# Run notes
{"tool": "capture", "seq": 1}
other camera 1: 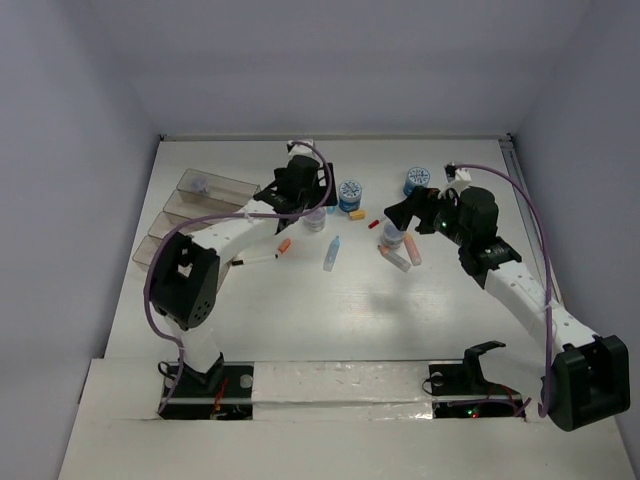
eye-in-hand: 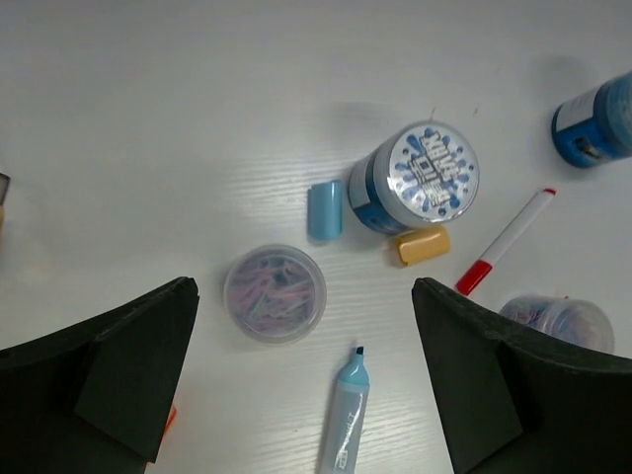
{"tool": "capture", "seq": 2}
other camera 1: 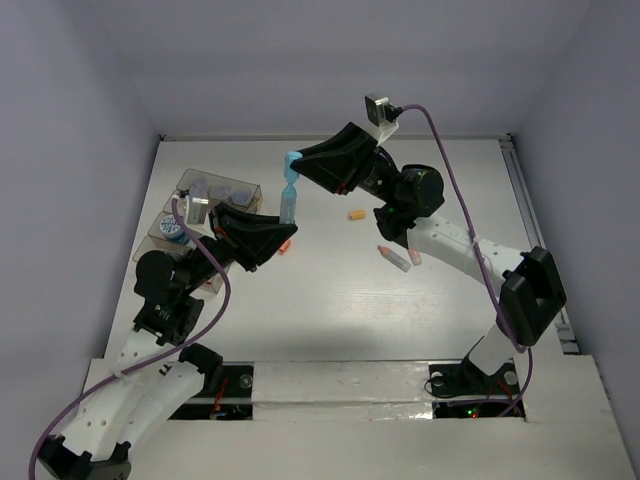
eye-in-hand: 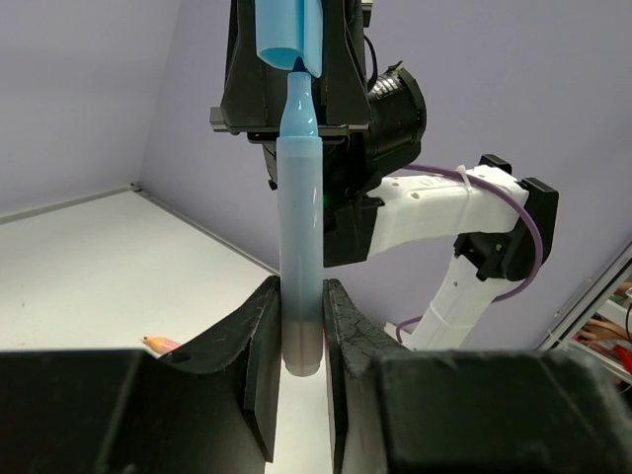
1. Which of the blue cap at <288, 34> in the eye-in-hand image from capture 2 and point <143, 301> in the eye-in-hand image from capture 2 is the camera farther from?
point <143, 301> in the eye-in-hand image from capture 2
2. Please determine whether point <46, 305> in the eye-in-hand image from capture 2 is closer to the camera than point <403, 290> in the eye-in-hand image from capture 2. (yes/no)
Yes.
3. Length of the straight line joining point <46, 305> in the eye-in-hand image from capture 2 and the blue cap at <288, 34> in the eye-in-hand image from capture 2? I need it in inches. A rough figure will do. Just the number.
25
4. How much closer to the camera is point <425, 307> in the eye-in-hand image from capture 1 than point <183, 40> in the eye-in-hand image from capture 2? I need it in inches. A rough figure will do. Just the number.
28
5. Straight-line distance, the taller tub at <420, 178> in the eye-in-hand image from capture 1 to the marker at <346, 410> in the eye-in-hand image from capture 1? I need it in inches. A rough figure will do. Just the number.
6
